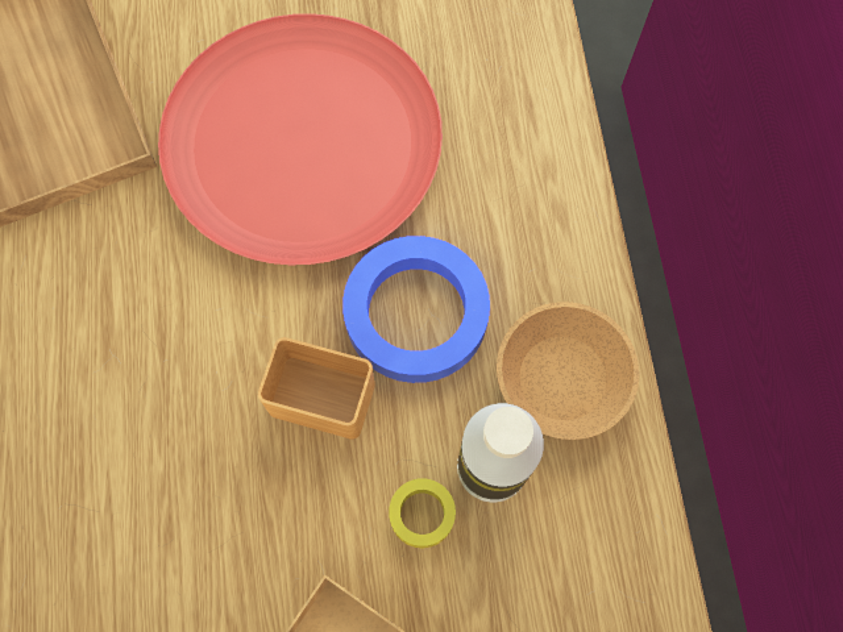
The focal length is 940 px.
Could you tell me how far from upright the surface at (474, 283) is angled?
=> 90°
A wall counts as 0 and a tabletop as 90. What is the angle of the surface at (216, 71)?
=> 66°
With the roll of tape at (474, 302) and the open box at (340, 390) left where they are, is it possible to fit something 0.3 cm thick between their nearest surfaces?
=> Yes
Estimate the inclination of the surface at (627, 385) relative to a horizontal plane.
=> 61°
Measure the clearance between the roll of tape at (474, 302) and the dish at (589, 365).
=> 1.6 cm
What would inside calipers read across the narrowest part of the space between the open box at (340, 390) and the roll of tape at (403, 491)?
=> 5.2 cm
